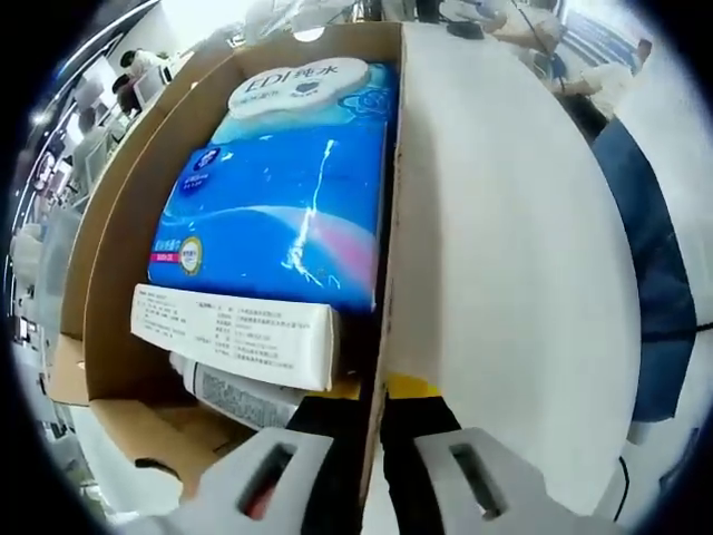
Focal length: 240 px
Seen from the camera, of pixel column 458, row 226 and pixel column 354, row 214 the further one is pixel column 458, row 226.
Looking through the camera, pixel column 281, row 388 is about 0.087m away.
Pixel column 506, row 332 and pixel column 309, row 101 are 0.185m apart.
